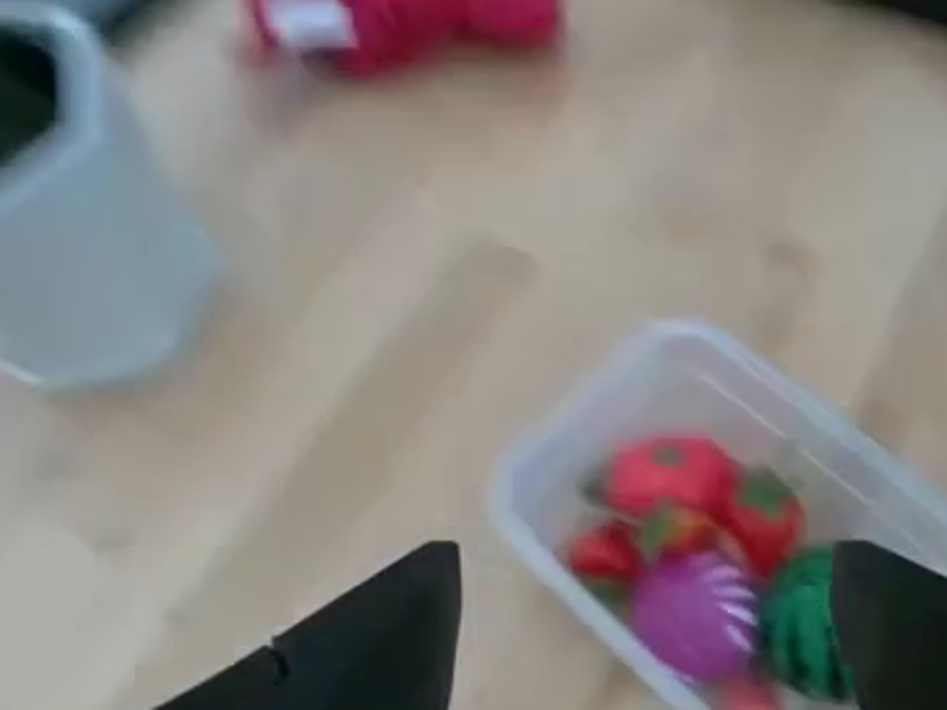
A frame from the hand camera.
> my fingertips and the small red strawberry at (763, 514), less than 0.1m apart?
No.
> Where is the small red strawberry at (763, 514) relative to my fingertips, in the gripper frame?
0.064m right / 0.083m down / 0.202m forward.
